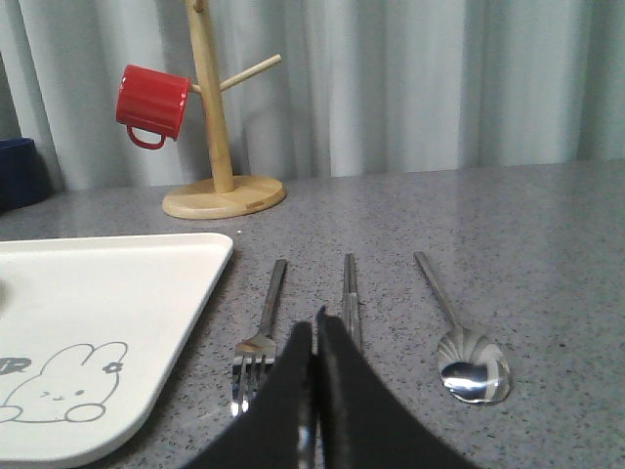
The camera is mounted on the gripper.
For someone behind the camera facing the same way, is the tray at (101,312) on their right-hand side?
no
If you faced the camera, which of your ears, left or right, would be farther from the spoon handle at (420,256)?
right
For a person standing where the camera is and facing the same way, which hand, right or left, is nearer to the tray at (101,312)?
left
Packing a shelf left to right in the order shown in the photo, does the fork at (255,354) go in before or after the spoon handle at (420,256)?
before
